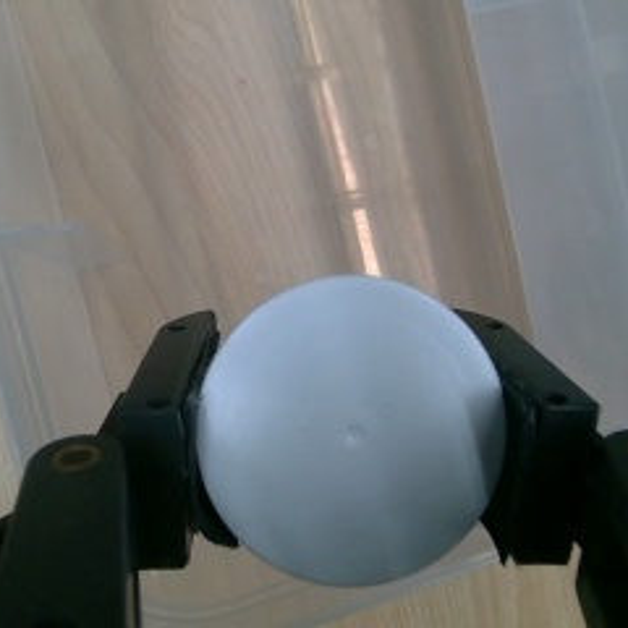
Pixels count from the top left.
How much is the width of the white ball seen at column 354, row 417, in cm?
About 4.3 centimetres.
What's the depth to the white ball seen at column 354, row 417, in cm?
Close to 7.7 centimetres.
